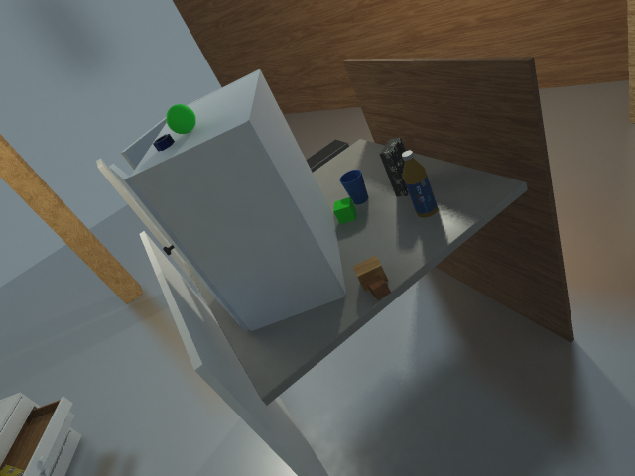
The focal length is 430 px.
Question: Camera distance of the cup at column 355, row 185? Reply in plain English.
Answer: Roughly 1.43 m from the viewpoint.

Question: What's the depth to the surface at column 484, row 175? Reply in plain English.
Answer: It's 1.31 m away.

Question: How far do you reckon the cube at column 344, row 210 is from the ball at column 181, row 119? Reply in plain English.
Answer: Roughly 0.61 m in a straight line.

